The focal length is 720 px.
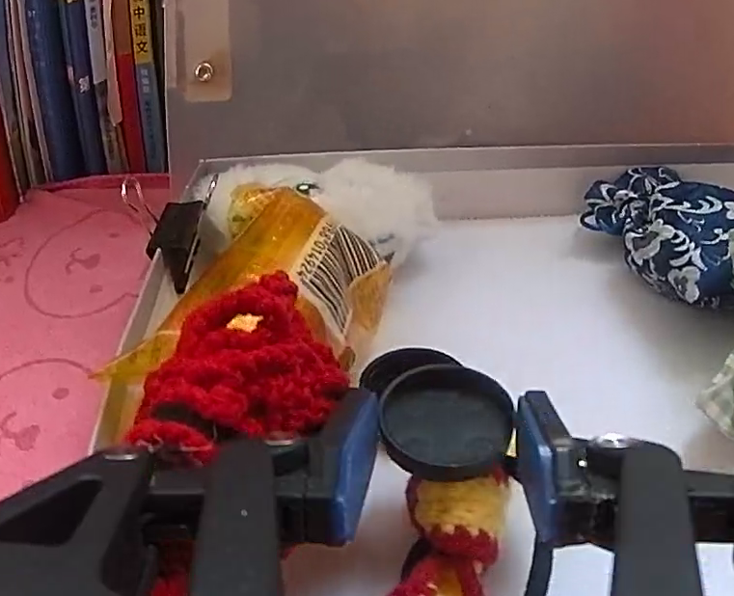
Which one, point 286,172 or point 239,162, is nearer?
point 286,172

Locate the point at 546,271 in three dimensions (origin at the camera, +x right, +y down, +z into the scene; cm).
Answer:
(7.1, -1.0, 28.0)

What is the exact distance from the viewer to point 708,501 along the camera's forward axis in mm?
94

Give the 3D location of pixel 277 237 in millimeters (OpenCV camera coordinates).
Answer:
(-27, -18, 213)

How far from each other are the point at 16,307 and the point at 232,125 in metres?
0.12

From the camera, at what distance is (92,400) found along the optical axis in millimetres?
230

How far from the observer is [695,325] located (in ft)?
0.81

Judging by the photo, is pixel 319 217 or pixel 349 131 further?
pixel 349 131

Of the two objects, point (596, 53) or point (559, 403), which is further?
point (596, 53)

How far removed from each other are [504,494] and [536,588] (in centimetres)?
2.6

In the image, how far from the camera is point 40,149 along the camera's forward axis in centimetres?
34.1

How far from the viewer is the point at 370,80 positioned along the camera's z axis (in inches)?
12.17

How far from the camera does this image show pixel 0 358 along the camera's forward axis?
24.7 cm

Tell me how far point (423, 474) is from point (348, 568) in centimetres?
3.7

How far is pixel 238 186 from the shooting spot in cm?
26.0

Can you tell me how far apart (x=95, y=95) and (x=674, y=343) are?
0.28m

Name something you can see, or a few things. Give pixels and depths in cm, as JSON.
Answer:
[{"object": "round black disc", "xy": [448, 424], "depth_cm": 17.1}, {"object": "white plush", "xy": [374, 202], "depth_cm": 25.6}, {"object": "blue floral pouch", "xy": [675, 231], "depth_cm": 24.8}, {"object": "open grey box", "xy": [545, 309], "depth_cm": 26.0}, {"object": "yellow packet", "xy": [300, 252], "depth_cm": 20.6}]

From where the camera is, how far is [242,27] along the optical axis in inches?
11.72
